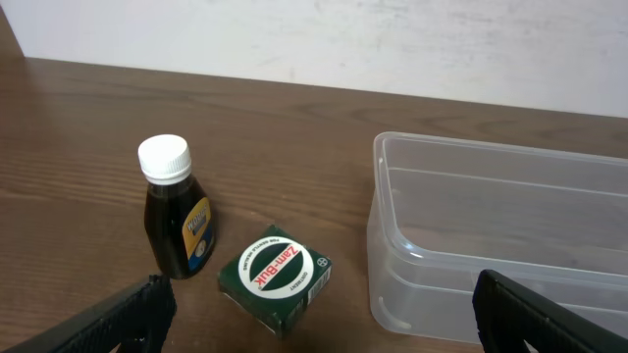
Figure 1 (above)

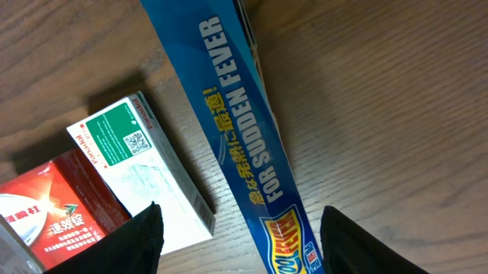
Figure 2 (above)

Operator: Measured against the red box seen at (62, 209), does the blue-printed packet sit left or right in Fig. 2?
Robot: right
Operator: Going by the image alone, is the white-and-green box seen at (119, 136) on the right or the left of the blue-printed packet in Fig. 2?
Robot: left
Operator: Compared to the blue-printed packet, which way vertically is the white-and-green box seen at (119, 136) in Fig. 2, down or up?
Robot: down
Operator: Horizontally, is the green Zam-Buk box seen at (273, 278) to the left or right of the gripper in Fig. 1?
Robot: left
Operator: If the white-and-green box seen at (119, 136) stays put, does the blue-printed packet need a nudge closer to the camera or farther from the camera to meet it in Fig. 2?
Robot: farther
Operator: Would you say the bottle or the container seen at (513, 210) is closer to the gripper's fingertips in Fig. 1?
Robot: bottle
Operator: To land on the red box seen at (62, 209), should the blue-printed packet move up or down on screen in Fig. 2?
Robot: down
